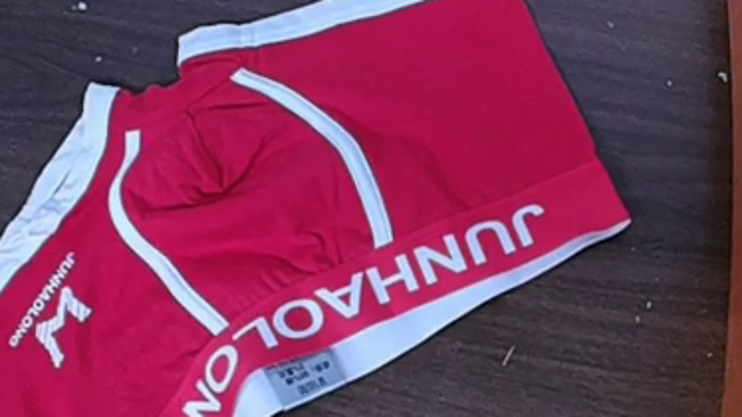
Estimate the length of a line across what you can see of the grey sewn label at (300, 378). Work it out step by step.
Actual size ≈ 3.2 cm
Opposite edges: (273, 391), (336, 362)
Apparent size = √((336 − 273)² + (391 − 362)²) = 69 px
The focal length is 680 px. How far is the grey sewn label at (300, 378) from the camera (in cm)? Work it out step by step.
Distance from the camera = focal length × actual size / apparent size = 680 × 3.2 / 69 = 31.5 cm
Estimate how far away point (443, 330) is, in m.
0.309
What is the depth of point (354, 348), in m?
0.305
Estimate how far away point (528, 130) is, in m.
0.340
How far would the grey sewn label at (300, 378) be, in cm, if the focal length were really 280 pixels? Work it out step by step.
Distance from the camera = focal length × actual size / apparent size = 280 × 3.2 / 69 = 13.0 cm
